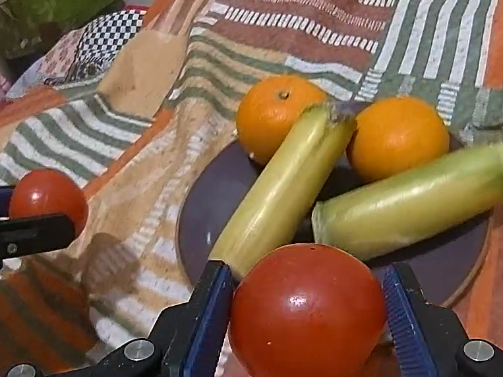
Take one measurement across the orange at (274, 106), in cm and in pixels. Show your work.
Real size ~ 6.0 cm
Edge pixels: (241, 144), (301, 78)
Size in the image = sqrt((301 - 241)**2 + (144 - 78)**2) = 89 px
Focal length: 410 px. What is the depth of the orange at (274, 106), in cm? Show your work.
Depth = focal length * real size / size in the image = 410 * 6.0 / 89 = 27.6 cm
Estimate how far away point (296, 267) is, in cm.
11.2
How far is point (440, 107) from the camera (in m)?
0.33
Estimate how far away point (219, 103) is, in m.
0.34
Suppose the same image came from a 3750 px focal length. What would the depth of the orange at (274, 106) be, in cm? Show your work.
Depth = focal length * real size / size in the image = 3750 * 6.0 / 89 = 252.8 cm
